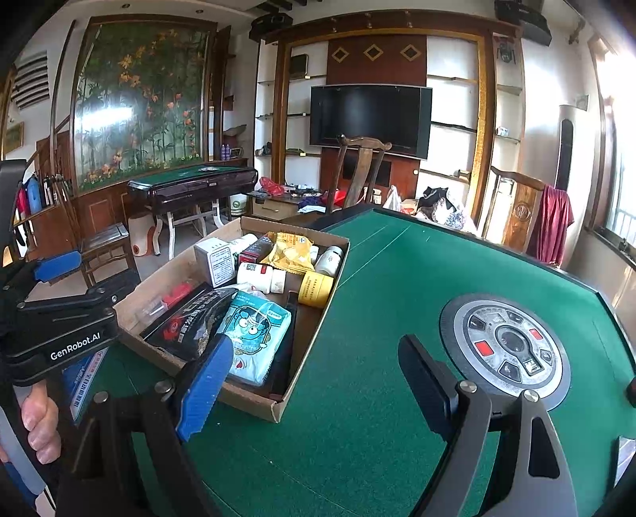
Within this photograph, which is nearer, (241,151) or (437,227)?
(437,227)

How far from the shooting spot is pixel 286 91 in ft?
7.68

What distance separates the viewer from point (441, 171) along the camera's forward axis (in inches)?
75.23

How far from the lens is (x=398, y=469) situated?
0.423 ft

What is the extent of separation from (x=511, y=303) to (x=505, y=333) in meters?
0.10

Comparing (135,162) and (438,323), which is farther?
(135,162)

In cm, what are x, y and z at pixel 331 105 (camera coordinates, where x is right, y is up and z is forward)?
(15.9, 166.0, 207.2)

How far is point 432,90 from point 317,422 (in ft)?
7.73

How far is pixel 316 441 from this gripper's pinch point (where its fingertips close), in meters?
0.10

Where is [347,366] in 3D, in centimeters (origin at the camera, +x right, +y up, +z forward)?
(3.0, -9.3, 22.2)

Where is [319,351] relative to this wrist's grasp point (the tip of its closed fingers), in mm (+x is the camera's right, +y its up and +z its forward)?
(3, -46, 110)

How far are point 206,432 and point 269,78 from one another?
3.33m

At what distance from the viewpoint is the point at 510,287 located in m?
0.36

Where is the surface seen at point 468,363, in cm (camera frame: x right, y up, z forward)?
(16.9, -10.3, 21.8)

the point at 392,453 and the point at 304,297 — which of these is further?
the point at 304,297

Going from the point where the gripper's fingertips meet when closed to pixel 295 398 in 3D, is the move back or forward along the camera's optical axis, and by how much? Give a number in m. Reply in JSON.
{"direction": "forward", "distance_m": 0.058}

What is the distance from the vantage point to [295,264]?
30.3cm

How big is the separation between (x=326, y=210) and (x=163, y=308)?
3.031 ft

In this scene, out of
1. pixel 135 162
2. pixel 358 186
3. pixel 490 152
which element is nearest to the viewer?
pixel 358 186

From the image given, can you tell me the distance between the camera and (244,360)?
18.6 cm

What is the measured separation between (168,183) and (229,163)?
191.7 cm

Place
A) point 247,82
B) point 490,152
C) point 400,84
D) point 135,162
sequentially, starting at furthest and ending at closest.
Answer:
point 247,82, point 135,162, point 400,84, point 490,152

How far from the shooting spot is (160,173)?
1733 millimetres

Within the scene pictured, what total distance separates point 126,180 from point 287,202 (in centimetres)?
192.4

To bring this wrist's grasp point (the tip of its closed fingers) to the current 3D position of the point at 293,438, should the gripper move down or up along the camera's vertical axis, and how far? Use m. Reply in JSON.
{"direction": "down", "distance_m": 0.091}

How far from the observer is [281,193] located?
105.13 inches

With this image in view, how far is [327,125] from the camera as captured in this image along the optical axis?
86.90 inches
